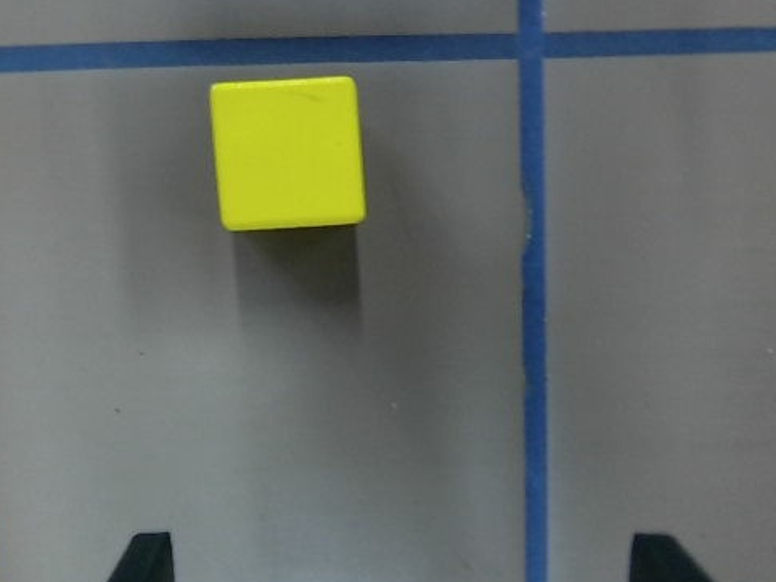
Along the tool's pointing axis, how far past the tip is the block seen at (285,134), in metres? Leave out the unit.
0.113

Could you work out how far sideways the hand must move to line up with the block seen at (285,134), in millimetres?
left 30

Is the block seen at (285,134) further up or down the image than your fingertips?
up

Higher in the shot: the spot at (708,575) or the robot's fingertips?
the robot's fingertips

